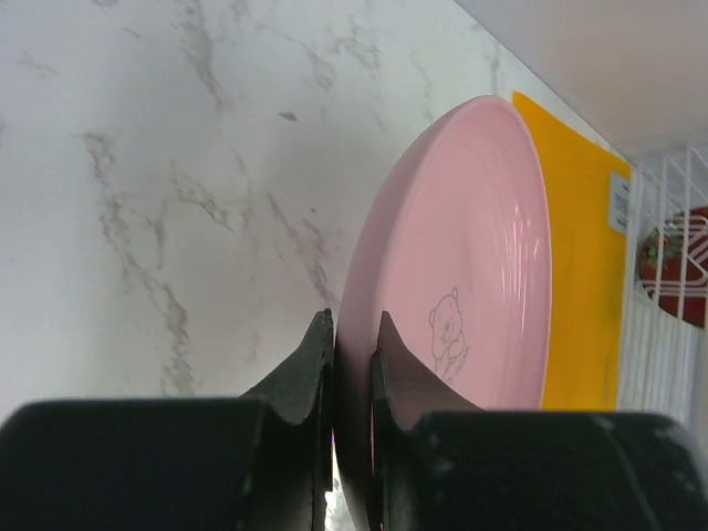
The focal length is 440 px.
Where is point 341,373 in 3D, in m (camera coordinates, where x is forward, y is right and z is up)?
(0.111, -0.005, -0.027)

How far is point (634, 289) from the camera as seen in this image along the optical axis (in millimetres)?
599

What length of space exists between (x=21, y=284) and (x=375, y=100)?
0.808ft

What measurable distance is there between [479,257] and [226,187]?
14.9 cm

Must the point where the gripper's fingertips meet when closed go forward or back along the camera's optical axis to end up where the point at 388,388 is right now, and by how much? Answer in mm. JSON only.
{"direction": "back", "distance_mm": 67}

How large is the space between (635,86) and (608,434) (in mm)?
526

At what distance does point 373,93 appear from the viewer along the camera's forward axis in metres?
0.321

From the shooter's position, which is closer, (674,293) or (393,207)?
(393,207)

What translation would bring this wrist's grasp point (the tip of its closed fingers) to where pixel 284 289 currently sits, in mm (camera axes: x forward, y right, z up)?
(125, -46, 5)

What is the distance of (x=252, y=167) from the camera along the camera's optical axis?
0.263 meters

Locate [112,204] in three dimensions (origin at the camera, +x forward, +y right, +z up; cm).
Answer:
(21.7, -12.5, 3.2)

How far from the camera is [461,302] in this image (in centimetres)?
21.4

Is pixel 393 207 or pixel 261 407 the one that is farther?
pixel 393 207

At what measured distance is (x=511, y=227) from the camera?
240mm

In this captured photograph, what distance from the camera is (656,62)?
403mm

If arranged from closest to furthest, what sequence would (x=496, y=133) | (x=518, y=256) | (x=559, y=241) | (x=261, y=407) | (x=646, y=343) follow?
(x=261, y=407) < (x=496, y=133) < (x=518, y=256) < (x=559, y=241) < (x=646, y=343)

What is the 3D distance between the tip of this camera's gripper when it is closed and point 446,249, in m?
0.069

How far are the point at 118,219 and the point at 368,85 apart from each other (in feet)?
0.642

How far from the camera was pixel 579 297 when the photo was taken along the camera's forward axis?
0.484 metres

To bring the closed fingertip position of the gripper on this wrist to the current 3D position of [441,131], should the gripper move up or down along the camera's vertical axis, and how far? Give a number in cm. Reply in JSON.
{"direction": "up", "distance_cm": 6.4}

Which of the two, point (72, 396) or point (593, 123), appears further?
point (593, 123)

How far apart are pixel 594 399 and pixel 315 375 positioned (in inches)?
19.82

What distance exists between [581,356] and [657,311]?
26.7 cm

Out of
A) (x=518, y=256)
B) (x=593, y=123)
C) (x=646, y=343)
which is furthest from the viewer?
(x=646, y=343)

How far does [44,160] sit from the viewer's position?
200mm

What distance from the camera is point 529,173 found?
0.220m

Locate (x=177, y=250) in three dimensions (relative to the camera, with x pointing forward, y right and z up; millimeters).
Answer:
(236, -100, 9)
